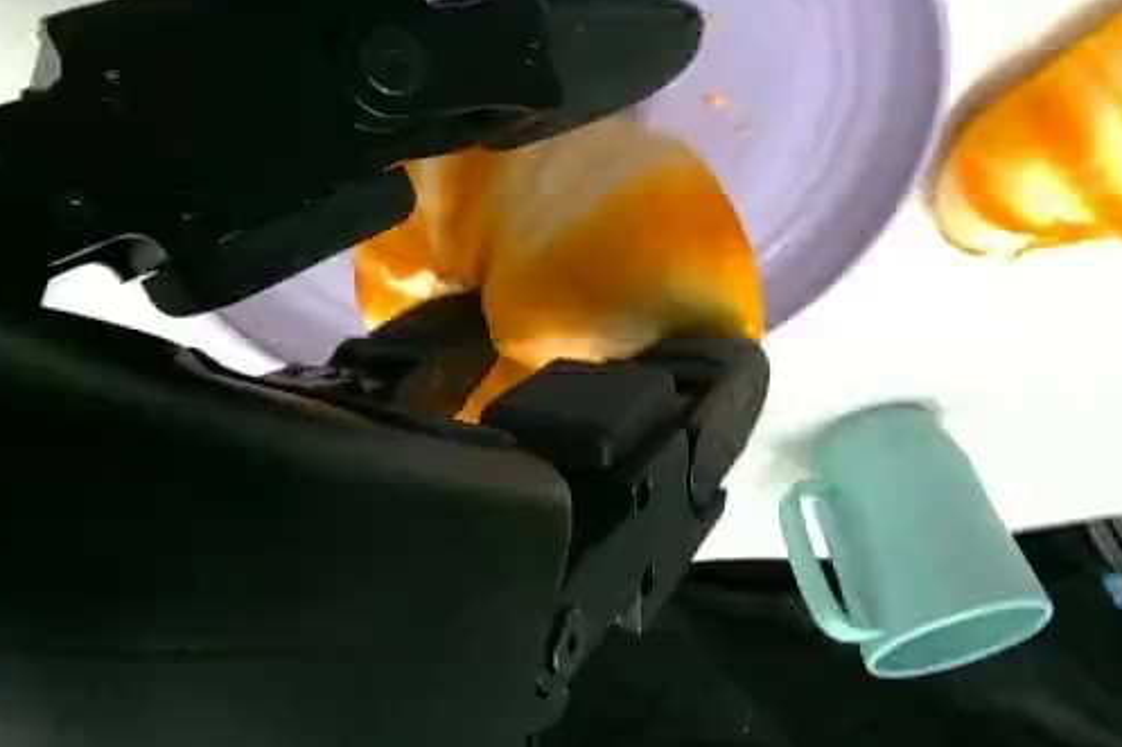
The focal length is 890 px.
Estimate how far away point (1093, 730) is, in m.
0.817
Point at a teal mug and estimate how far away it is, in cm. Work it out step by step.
Location: (942, 592)
Edge pixels: (827, 428), (963, 664)
Size in pixels = sqrt((963 - 827)^2 + (664 - 428)^2) = 272 px
Real size: about 11.0 cm
Depth = focal length * real size / size in pixels = 890 * 11.0 / 272 = 36.0 cm
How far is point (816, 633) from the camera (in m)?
0.838
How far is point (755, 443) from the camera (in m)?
0.394
